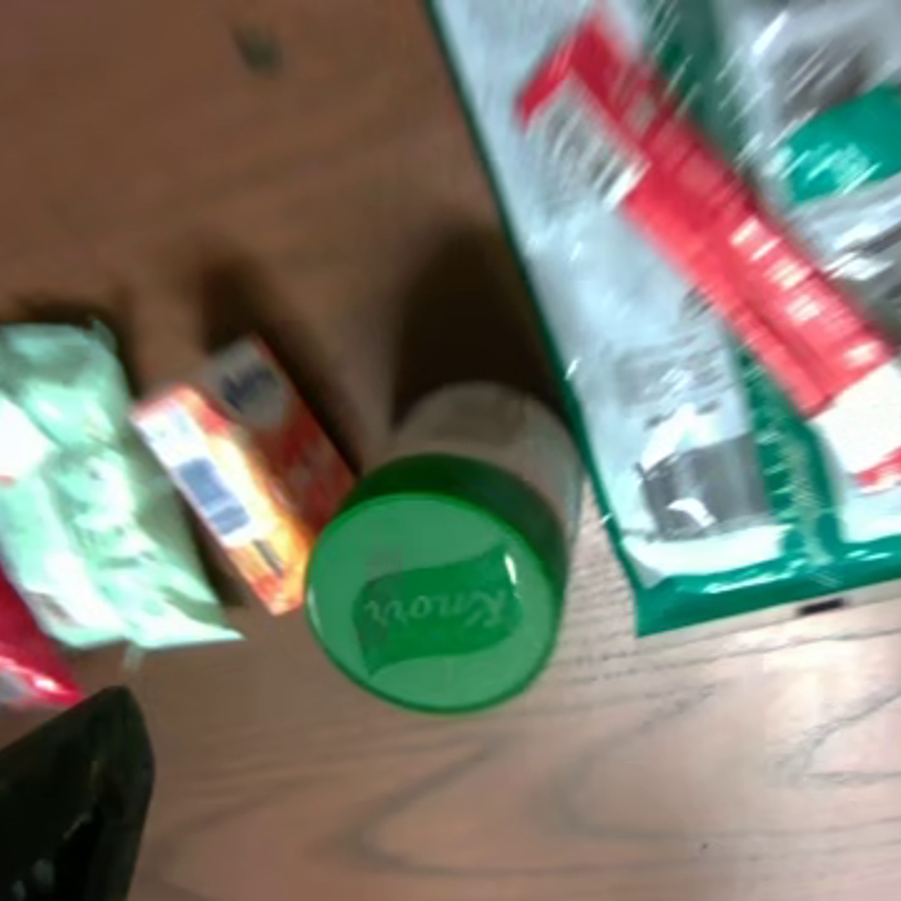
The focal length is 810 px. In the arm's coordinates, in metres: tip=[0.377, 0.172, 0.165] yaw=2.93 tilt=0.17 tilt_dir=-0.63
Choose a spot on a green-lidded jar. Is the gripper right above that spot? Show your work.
Green-lidded jar: at (436, 574)
Where the gripper would land: (601, 371)
Gap right in the image ≈ -0.034 m
Gap up in the image ≈ -0.033 m
Image right, in the arm's axes = (cos(yaw), sin(yaw)) = (cos(2.93), sin(2.93)) = (-0.978, 0.210)
Image up, in the arm's axes = (-sin(yaw), cos(yaw)) = (-0.210, -0.978)
Move = gap right × image right + gap up × image up = -0.034 × (-0.978, 0.210) + (-0.033) × (-0.210, -0.978) = (0.040, 0.025) m
New position = tip + move = (0.377, 0.172) + (0.040, 0.025) = (0.417, 0.197) m
Length of the move = √(0.040² + 0.025²) = 0.047 m
Lined up (within 0.02 m)? 0.047 ≥ 0.02, so no
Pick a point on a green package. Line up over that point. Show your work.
Green package: at (18, 386)
Where the gripper would land: (601, 371)
Gap right in the image ≈ -0.187 m
Gap up in the image ≈ -0.009 m
Image right, in the arm's axes = (cos(yaw), sin(yaw)) = (cos(2.93), sin(2.93)) = (-0.978, 0.210)
Image up, in the arm's axes = (-sin(yaw), cos(yaw)) = (-0.210, -0.978)
Move = gap right × image right + gap up × image up = -0.187 × (-0.978, 0.210) + (-0.009) × (-0.210, -0.978) = (0.185, -0.030) m
New position = tip + move = (0.377, 0.172) + (0.185, -0.030) = (0.562, 0.142) m
Length of the move = √(0.185² + (-0.030)²) = 0.187 m
Lined up already (within 0.02 m)? 0.187 ≥ 0.02, so no
